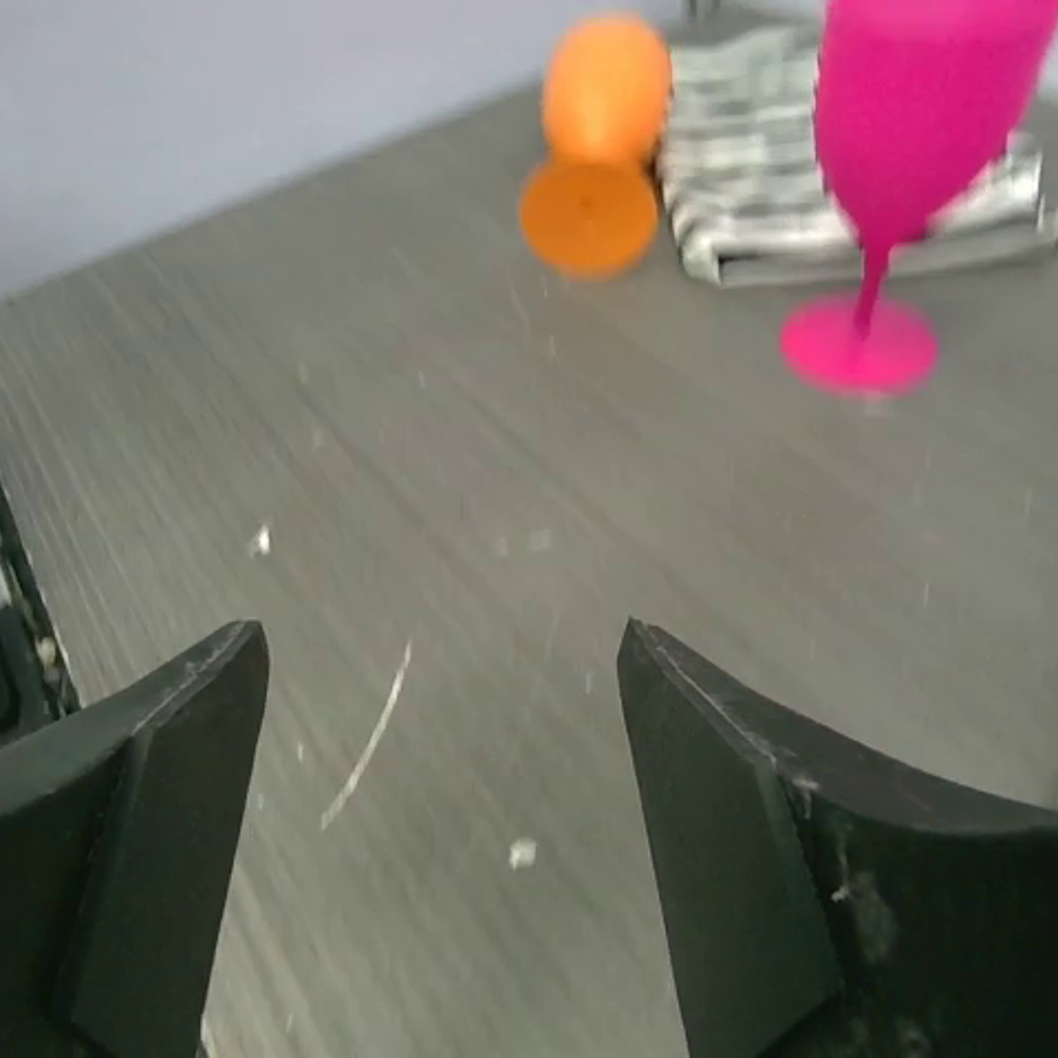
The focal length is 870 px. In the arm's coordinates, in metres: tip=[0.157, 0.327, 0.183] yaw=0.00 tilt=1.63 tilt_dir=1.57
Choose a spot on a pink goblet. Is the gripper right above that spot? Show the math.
Pink goblet: pixel (929, 82)
Going straight down, the gripper lands at: (519, 962)
Gap right in the picture: about 0.171 m
Gap up in the picture: about 0.239 m
Picture right, in the arm's axes = (cos(yaw), sin(yaw)) = (cos(0.00), sin(0.00)) = (1.000, 0.000)
Picture up, in the arm's axes = (-sin(yaw), cos(yaw)) = (0.000, 1.000)
Move = gap right * picture right + gap up * picture up = 0.171 * (1.000, 0.000) + 0.239 * (0.000, 1.000) = (0.171, 0.239) m
New position = tip + move = (0.157, 0.327) + (0.171, 0.239) = (0.328, 0.566) m
Distance to move = sqrt(0.171^2 + 0.239^2) = 0.294 m
Lined up (within 0.02 m)? 0.294 >= 0.02, so no
